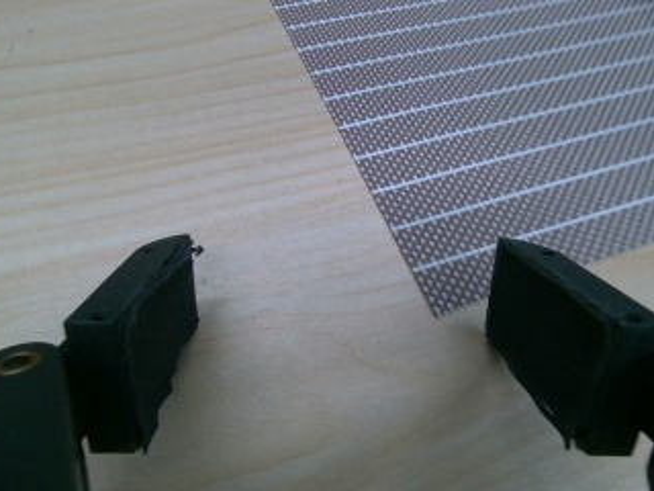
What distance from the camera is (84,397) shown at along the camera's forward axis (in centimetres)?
6.3

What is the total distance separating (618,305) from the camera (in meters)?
0.067

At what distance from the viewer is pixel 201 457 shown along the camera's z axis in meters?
0.089

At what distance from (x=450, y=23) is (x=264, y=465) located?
0.157m

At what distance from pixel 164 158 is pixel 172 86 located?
0.030m

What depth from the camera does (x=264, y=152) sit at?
130 mm

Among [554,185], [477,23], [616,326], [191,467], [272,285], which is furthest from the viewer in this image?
[477,23]

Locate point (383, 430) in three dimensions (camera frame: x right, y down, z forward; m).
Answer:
(0.012, 0.039, 0.094)

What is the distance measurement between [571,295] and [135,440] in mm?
70

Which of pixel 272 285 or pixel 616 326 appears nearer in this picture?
pixel 616 326

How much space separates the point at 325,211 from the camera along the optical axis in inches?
4.74

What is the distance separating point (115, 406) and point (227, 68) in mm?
118

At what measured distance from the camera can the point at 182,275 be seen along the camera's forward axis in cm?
8.1

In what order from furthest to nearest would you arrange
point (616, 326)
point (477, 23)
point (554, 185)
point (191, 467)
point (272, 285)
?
point (477, 23)
point (554, 185)
point (272, 285)
point (191, 467)
point (616, 326)

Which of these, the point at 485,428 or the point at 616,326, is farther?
the point at 485,428

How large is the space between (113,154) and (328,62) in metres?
0.076

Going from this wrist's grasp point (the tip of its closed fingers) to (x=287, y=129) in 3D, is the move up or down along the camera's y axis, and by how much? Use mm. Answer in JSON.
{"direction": "up", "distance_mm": 43}

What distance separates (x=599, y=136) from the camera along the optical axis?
14.0cm

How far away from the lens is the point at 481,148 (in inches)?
5.29

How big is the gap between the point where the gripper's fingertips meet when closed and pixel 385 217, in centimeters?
2.0

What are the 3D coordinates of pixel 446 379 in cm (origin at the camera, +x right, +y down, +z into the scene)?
(2.7, 3.0, 10.0)

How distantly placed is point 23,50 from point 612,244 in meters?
0.194

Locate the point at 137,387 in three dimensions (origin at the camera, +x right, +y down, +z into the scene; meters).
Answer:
(-0.028, 0.021, 0.065)

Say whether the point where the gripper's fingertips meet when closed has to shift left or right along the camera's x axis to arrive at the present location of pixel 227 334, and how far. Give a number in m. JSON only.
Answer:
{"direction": "left", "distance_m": 0.027}

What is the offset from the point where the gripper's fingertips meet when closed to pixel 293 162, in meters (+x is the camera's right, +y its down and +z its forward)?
(-0.014, -0.032, 0.014)

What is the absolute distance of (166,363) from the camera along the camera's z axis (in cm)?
7.4
